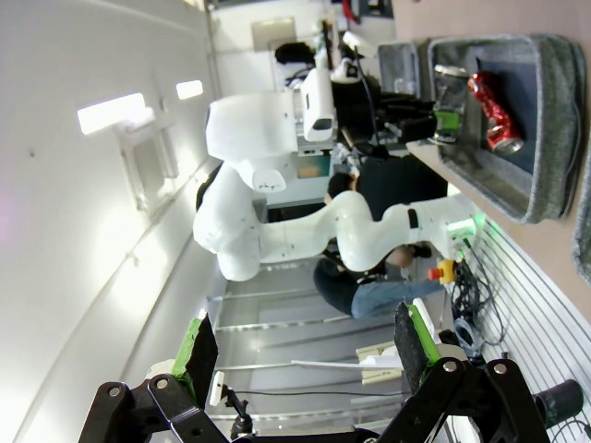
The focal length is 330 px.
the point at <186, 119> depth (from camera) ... 12.7ft.
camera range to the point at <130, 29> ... 8.3ft.
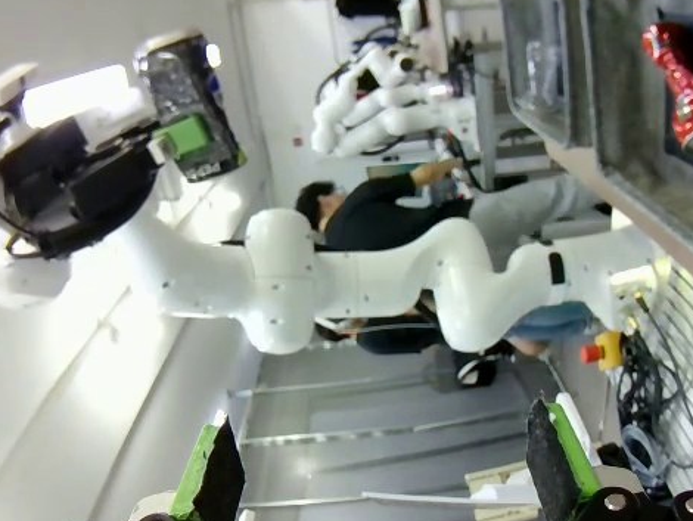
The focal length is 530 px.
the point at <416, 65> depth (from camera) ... 7.4ft.
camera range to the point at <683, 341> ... 2.5ft.
